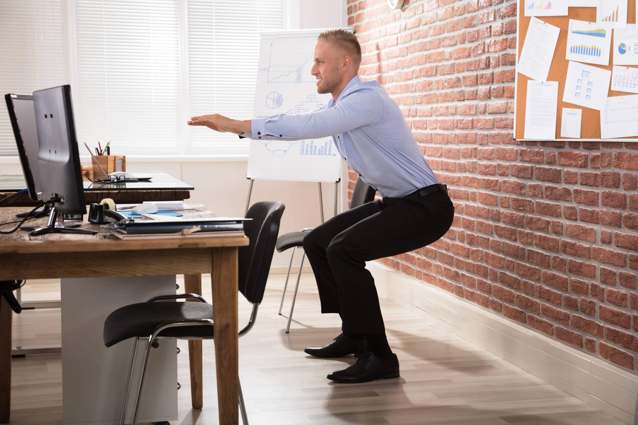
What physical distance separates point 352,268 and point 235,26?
300 cm

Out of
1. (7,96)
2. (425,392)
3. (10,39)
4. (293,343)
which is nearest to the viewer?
(7,96)

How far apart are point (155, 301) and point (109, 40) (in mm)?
3273

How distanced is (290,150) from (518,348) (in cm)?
220

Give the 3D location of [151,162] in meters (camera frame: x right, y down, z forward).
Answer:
(-1.29, -0.39, 4.74)

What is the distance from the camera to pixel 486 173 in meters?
3.00

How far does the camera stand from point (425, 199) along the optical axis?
2658mm

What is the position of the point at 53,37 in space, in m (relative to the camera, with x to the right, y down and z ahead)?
(-1.98, -1.30, 4.59)

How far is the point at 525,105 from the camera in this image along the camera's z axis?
2.64m

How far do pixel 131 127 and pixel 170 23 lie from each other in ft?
2.86

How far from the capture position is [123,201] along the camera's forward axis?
2846 mm

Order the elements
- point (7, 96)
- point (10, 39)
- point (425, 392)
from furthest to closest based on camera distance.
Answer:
point (10, 39) → point (425, 392) → point (7, 96)

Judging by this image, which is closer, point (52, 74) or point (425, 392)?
point (425, 392)

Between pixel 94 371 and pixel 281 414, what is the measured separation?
0.69 m

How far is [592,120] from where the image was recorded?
7.55ft

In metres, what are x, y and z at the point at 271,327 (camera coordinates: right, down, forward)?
(-0.27, 0.64, 3.42)

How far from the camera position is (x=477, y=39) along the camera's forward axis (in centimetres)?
304

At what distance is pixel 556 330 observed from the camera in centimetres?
255

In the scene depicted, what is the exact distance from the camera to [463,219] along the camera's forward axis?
128 inches

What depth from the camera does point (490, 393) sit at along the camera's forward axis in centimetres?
247

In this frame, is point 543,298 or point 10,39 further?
point 10,39

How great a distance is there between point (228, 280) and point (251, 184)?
2888 mm
